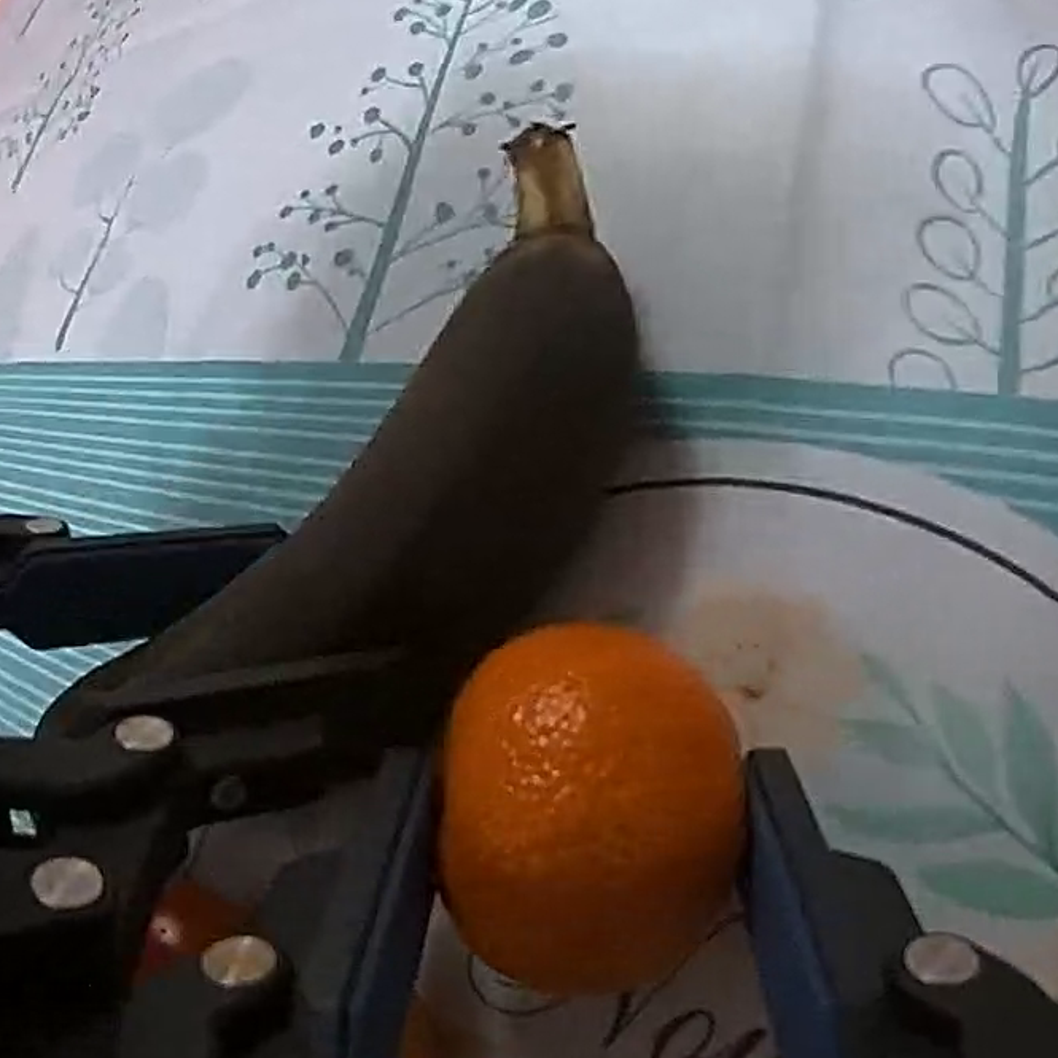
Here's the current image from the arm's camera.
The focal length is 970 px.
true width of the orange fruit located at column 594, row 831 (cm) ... 3.3
